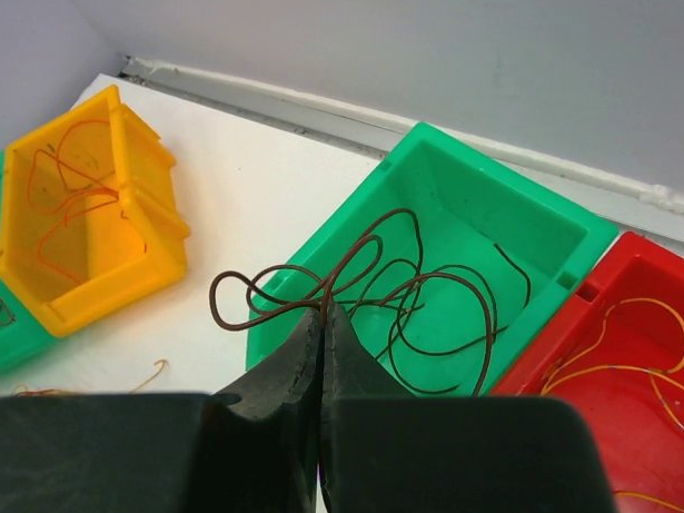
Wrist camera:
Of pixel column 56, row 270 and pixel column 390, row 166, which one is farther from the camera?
Pixel column 56, row 270.
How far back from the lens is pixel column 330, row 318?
12.7 cm.
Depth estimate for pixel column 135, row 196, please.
31.7 cm.
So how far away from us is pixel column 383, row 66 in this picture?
32.4 cm.
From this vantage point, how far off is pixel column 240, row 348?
31.9 cm.
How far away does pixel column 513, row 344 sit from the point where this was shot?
18.6 cm.
